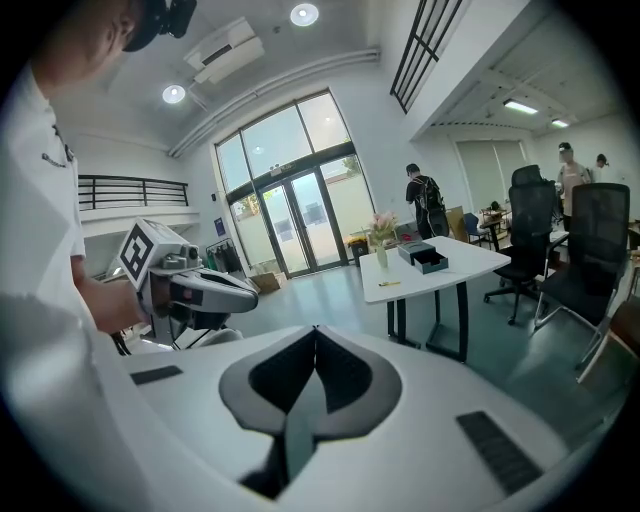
Which lies at the greater depth: point (299, 201) or point (271, 313)? -> point (299, 201)
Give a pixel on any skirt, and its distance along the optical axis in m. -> Not found.
How far is point (414, 224) from where the picture was taken? I need it in m. A rough figure will do. Digits only. -> 2.6
What's the z-distance of the box seen at (424, 257) from the camera? I need it in m. A rough figure will do. Digits only. -> 0.7
